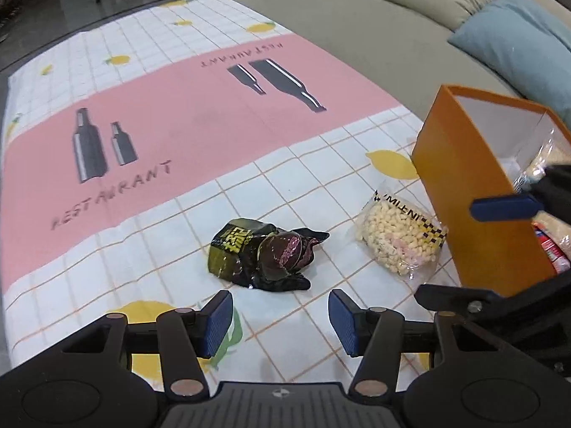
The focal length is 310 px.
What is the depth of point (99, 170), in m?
0.336
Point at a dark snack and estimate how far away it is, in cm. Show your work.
Pixel: (251, 253)
Endpoints: (210, 247), (310, 263)
Span in pixels = √((310 - 210)² + (263 - 247)²) = 101 px
True span ≈ 8.6 cm
Distance from the camera = focal length × true span / span in pixels = 310 × 8.6 / 101 = 26.4 cm
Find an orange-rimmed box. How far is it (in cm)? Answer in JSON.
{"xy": [475, 131], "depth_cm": 23.9}
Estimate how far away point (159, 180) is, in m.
0.332
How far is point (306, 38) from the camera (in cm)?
54.9
